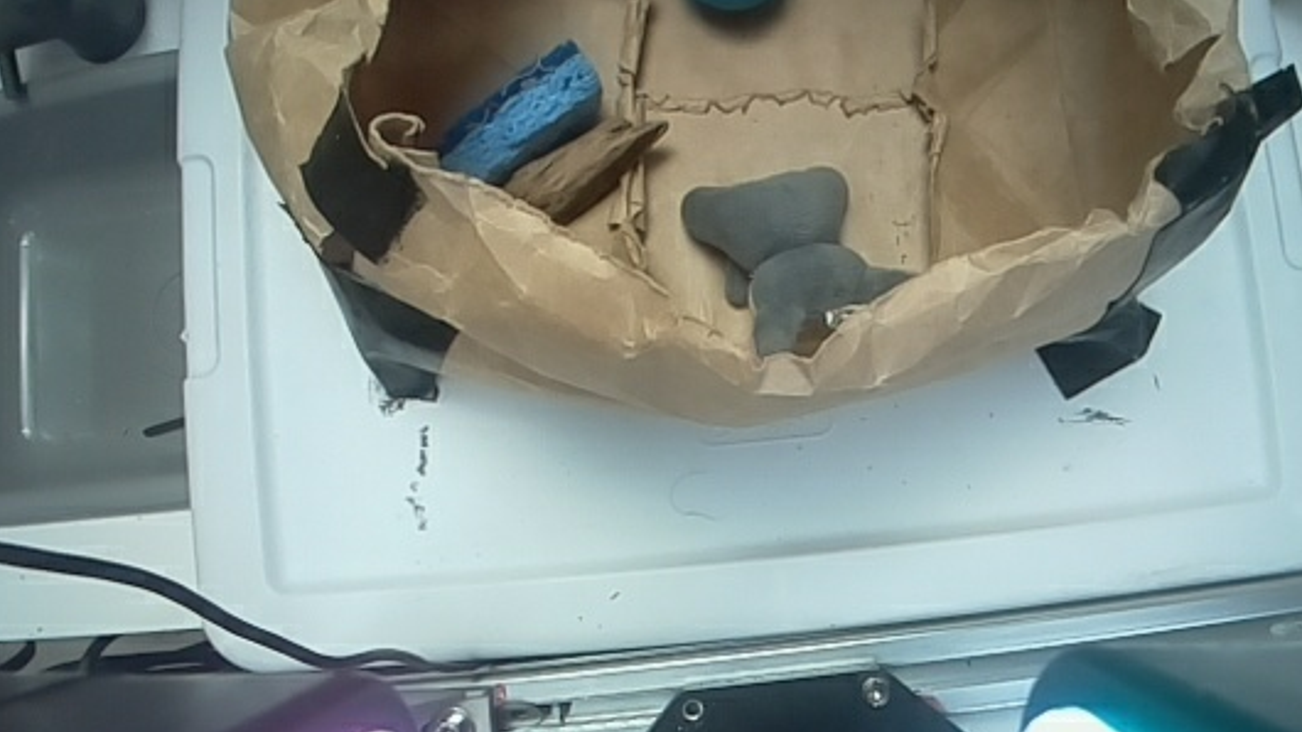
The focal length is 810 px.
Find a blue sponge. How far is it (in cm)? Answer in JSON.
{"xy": [551, 101], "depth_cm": 26.6}
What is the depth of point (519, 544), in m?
0.285
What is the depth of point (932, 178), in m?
0.277
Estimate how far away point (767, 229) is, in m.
0.256
